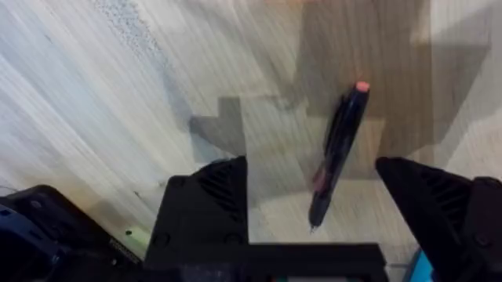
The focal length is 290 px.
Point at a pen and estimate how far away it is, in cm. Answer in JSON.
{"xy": [347, 117], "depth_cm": 17.4}
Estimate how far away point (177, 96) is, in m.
0.181
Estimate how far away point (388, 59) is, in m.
0.161
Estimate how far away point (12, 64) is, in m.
0.172
